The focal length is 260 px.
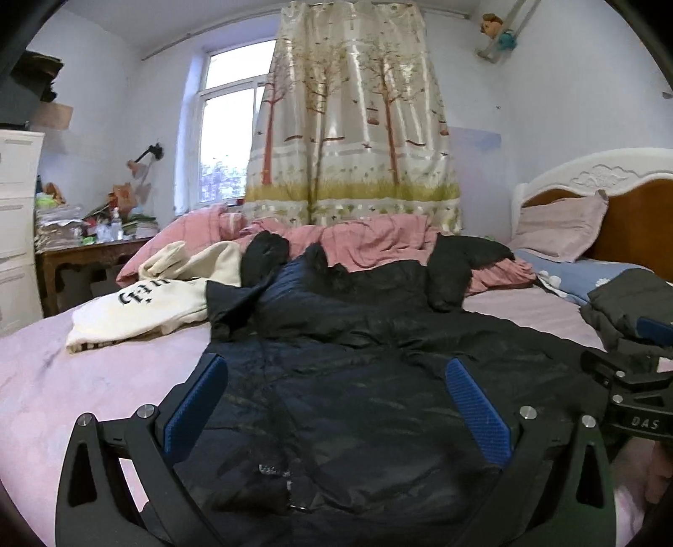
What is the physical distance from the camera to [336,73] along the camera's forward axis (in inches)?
45.27

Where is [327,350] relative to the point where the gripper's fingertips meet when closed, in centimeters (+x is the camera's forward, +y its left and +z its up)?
(19.5, 1.0, -5.4)

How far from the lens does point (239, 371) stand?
0.913 feet

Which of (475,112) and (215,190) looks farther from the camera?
(215,190)

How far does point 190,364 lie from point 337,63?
1.648m

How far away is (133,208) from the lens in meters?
1.350

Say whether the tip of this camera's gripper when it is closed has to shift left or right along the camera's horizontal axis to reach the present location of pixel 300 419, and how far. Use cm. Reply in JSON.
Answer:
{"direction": "left", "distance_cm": 2.9}

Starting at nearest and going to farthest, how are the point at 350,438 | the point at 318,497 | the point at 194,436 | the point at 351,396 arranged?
the point at 194,436, the point at 318,497, the point at 350,438, the point at 351,396

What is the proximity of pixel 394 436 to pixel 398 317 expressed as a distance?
20.4cm

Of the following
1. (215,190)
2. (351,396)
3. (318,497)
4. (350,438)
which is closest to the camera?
(318,497)

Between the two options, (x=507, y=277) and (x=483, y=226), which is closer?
(x=507, y=277)

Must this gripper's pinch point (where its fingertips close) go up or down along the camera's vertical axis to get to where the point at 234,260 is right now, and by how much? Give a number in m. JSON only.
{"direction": "up", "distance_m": 0.092}

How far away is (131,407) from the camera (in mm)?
199

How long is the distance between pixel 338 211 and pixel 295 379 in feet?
3.749

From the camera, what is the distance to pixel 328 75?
1.204m

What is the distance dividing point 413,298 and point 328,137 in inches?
42.95

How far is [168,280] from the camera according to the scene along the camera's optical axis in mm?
539

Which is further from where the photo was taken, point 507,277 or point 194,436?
point 507,277

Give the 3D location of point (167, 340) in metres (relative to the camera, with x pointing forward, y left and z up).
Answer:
(0.394, 0.309, -0.109)

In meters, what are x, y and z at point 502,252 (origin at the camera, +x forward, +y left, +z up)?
(0.635, -0.488, 0.084)

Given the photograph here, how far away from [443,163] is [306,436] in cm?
145.3

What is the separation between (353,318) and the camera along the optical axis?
14.03 inches

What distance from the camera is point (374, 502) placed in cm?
10.9

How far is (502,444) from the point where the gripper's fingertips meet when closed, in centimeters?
9.3

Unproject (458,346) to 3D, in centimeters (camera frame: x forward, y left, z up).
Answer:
(30.5, -16.1, -8.6)

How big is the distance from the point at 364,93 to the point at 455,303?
1.201 m

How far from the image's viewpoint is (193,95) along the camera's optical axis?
138.8 centimetres
